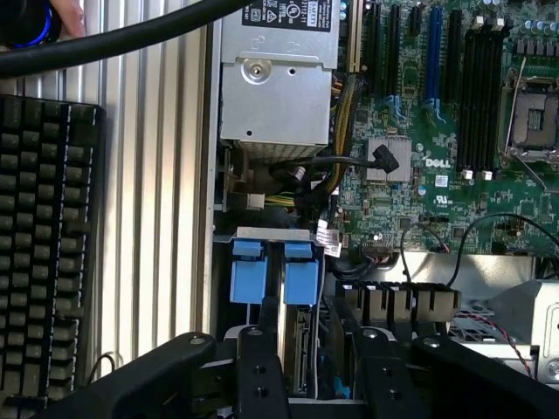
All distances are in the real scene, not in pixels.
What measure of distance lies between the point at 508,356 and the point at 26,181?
458mm

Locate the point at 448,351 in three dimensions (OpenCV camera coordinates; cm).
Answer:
(4.9, 4.0, 9.8)

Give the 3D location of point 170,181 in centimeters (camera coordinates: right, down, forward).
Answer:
(-11.4, -3.4, 36.1)

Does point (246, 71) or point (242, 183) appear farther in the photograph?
point (242, 183)

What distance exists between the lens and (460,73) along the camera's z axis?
1.138 ft

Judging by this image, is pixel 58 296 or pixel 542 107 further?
pixel 542 107

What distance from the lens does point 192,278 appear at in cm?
36.9

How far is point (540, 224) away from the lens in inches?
14.38

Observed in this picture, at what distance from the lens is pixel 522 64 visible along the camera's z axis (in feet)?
1.084

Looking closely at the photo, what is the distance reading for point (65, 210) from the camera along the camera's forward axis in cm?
32.3

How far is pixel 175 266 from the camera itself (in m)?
0.367

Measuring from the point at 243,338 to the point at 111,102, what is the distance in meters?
0.336

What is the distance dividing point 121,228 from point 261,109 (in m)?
0.242

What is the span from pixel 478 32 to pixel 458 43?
2.1 centimetres

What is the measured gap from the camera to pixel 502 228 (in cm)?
35.8

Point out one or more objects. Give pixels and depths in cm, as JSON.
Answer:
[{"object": "disk", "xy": [301, 370], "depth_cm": 22.3}]

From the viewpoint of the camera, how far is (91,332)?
1.195 feet
